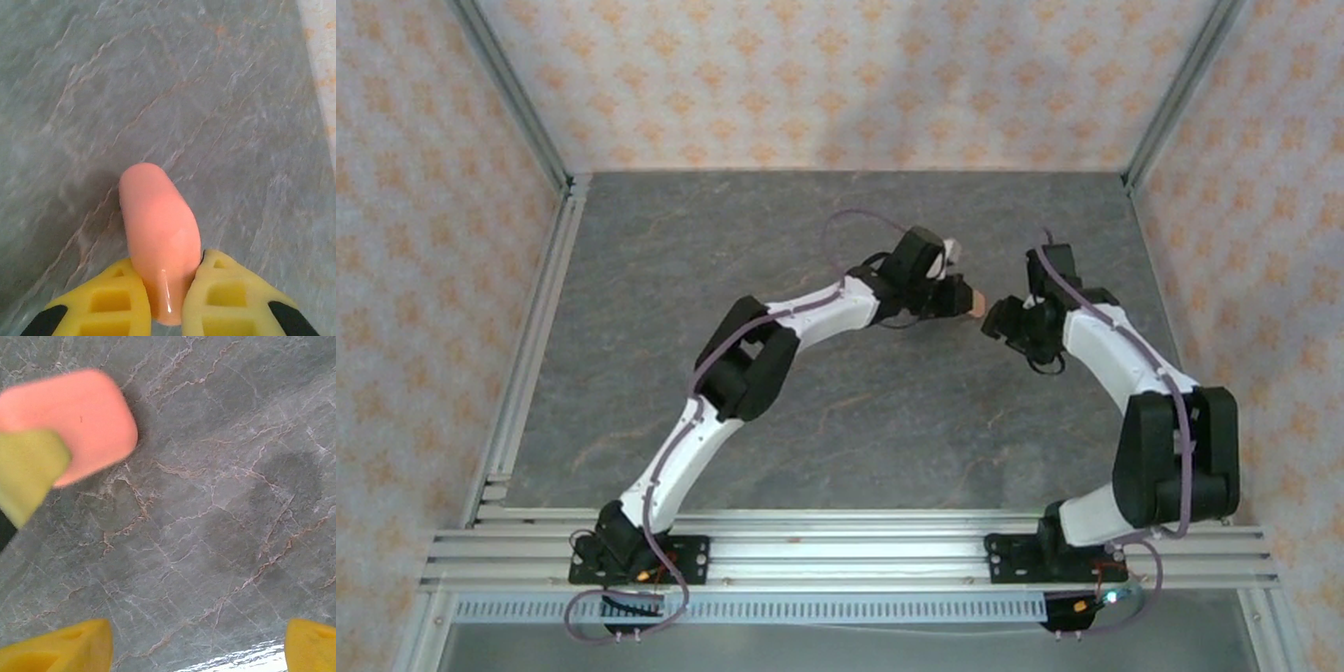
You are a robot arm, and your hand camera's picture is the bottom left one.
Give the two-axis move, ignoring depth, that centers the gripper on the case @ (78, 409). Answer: left: 5.3cm, up: 5.8cm
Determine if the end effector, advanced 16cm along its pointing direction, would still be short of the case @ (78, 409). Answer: no
